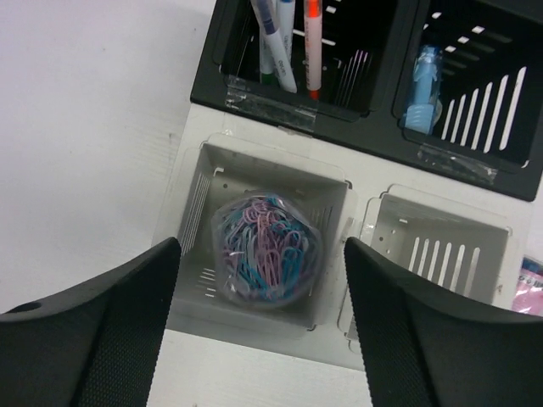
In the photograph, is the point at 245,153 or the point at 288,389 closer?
the point at 245,153

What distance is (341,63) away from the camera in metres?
0.262

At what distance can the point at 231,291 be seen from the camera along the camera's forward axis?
0.168 metres

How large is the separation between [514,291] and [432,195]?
6.8 cm

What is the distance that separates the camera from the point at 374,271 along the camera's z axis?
0.346ft

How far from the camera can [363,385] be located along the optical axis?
11.75 inches

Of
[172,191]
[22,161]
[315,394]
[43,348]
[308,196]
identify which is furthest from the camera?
[315,394]

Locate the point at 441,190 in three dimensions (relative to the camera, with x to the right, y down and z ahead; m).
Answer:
(0.084, -0.008, 0.168)

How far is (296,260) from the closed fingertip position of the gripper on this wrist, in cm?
2.9

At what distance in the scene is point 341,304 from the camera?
161mm

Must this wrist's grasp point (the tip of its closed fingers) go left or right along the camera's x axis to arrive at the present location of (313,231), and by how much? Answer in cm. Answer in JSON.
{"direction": "right", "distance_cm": 2.8}

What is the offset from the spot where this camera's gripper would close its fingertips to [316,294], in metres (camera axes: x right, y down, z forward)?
(0.028, 0.020, 0.017)

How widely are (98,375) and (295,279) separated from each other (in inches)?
4.08

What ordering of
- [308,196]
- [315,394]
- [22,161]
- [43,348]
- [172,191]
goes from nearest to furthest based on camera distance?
[43,348]
[172,191]
[308,196]
[22,161]
[315,394]

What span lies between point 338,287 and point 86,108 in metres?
0.249

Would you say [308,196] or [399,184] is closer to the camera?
[399,184]

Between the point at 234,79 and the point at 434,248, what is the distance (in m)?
0.174

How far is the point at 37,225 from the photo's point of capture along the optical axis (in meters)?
0.268

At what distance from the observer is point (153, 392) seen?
27.9 cm

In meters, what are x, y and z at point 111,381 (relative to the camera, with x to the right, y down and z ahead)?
(-0.044, 0.046, 0.086)

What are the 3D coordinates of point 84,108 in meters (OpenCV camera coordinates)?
(-0.159, -0.081, 0.271)

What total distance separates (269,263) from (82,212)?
18.9 centimetres

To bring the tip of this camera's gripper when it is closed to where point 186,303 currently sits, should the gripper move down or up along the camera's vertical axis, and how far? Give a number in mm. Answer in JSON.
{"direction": "down", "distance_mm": 22}

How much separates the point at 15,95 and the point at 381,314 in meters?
0.320

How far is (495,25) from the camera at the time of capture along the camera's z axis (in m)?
0.182

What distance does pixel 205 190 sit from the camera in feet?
0.671
